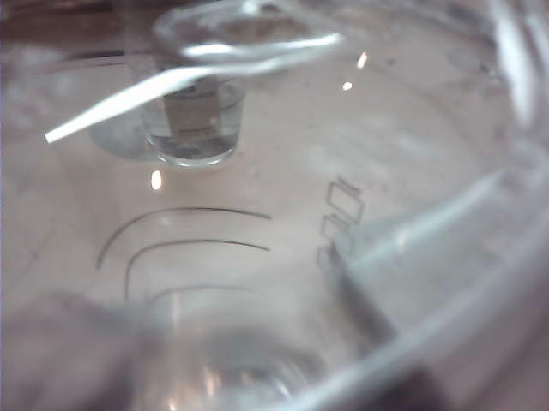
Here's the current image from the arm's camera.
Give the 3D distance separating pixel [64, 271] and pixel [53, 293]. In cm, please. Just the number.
1.4
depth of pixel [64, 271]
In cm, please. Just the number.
22.0
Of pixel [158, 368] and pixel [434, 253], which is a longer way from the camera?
pixel [434, 253]
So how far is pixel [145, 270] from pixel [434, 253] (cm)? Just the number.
17.9
